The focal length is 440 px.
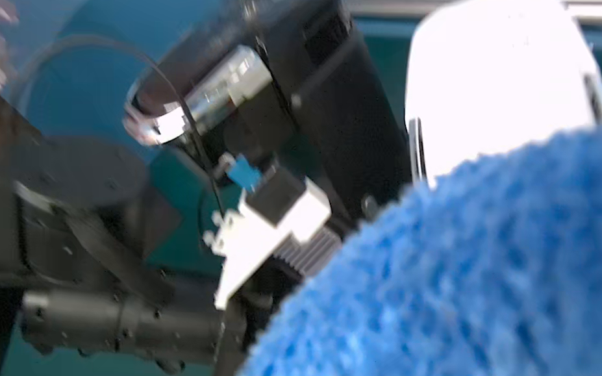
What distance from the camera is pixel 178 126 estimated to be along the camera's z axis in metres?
0.352

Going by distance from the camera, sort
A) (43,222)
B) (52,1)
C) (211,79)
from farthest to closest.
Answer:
1. (52,1)
2. (211,79)
3. (43,222)

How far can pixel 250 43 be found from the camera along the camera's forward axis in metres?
0.369

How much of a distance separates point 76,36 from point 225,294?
0.635 meters

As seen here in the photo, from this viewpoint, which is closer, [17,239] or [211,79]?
[17,239]

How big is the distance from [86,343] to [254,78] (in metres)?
0.203

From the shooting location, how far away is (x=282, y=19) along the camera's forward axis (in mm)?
369

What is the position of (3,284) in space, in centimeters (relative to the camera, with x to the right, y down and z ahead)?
(-15.1, 5.0, 26.6)

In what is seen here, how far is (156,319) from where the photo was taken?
0.278 metres

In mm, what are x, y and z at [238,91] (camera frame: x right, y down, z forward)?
(-42, -65, 362)

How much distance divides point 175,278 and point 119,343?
1.85 inches

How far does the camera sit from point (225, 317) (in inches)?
10.81

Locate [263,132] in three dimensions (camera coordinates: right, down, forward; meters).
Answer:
(-0.026, -0.040, 0.382)

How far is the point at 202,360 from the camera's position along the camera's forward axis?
0.928 ft

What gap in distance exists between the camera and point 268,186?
28.1cm

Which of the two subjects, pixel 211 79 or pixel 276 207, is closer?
pixel 276 207

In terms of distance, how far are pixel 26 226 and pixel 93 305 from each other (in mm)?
53

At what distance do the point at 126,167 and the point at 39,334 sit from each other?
10.9 cm

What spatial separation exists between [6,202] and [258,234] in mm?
118

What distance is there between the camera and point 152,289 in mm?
272

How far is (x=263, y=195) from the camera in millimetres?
280

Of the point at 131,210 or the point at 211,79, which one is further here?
the point at 211,79

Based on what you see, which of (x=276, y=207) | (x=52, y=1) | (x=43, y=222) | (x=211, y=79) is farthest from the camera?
(x=52, y=1)
